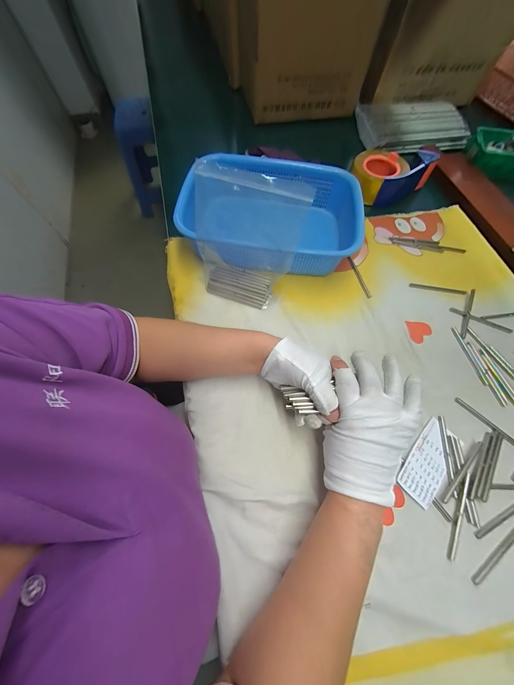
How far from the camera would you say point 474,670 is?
22.2cm

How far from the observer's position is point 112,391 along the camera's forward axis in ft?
0.73

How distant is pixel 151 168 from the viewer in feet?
4.80

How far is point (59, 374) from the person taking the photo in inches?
7.19

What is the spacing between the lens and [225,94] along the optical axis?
0.98 metres

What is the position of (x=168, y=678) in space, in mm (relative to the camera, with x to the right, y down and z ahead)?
(-57, 216, 152)

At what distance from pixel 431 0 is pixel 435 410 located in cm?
72.7

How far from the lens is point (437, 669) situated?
0.734 ft

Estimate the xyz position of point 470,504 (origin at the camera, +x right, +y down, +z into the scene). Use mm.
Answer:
(246, 188, 274)

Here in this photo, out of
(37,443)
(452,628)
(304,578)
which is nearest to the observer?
(37,443)

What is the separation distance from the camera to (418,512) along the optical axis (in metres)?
0.27

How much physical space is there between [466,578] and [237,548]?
0.24 m

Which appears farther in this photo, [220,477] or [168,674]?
[220,477]

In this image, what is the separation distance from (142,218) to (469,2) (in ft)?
5.67

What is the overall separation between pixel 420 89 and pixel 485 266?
491mm

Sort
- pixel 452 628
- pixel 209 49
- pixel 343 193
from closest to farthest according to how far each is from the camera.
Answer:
pixel 452 628 < pixel 343 193 < pixel 209 49

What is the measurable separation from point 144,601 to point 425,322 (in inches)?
17.95

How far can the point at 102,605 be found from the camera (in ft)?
0.48

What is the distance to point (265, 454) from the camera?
293mm

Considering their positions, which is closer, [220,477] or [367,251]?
[220,477]

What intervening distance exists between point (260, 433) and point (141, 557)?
0.16m

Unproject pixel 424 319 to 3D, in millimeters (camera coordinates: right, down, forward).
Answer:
(266, -36, 376)

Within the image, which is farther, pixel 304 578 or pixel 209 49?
pixel 209 49
